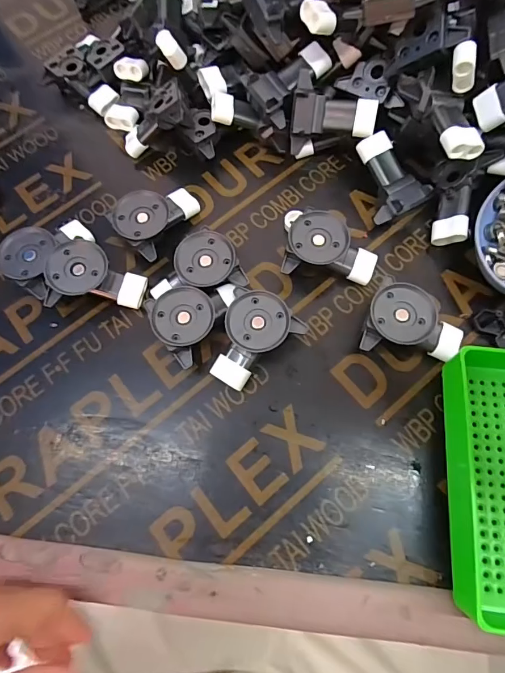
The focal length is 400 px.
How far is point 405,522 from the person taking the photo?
252mm

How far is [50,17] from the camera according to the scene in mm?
421

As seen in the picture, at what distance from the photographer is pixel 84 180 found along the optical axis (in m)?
0.349

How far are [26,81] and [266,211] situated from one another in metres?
0.279

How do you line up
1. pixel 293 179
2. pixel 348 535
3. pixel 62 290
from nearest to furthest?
pixel 348 535 < pixel 62 290 < pixel 293 179

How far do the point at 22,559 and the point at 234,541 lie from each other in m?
0.130

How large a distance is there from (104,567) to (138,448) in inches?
2.78

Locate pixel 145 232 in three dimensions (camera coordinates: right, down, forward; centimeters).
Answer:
(-7.9, -7.7, 29.8)

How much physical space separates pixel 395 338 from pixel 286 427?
9.3 centimetres

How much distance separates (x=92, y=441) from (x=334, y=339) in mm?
183

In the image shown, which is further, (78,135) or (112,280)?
(78,135)

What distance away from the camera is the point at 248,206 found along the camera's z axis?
1.096ft

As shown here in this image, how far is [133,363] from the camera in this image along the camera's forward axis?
292 mm

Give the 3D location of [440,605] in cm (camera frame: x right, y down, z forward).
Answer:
(10.6, 15.1, 22.7)

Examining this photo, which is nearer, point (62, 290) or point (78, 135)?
point (62, 290)

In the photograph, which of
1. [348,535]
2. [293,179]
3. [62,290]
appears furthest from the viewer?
[293,179]

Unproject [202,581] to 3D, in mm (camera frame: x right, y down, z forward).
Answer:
(-30, 145, 239)

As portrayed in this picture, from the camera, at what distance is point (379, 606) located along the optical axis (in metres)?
0.231

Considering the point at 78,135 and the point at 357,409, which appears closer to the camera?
the point at 357,409

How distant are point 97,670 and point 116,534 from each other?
0.225 m

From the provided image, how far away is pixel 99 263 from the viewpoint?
0.946ft

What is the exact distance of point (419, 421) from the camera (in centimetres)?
27.1

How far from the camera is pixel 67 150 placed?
361 millimetres
